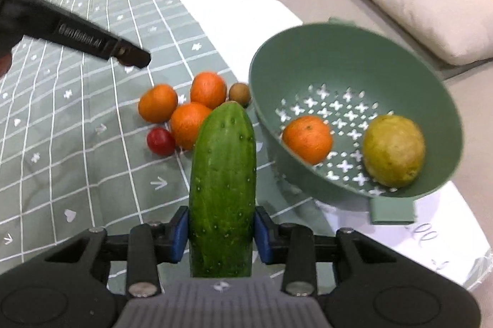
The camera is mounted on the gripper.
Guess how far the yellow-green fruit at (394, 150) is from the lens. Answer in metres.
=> The distance from the camera to the yellow-green fruit at (394, 150) is 0.184 m.
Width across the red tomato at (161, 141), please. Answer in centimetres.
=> Side to side, the width of the red tomato at (161, 141) is about 2.6 cm.
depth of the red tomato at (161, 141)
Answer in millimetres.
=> From the viewpoint of this photo, the red tomato at (161, 141) is 250 mm away.
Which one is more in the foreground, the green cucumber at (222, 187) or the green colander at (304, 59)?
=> Of the green cucumber at (222, 187) and the green colander at (304, 59), the lower depth value goes to the green cucumber.
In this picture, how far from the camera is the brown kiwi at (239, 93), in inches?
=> From where the picture was taken, the brown kiwi at (239, 93) is about 11.0 in away.
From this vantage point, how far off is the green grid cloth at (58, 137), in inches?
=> The green grid cloth at (58, 137) is at a depth of 11.4 in.
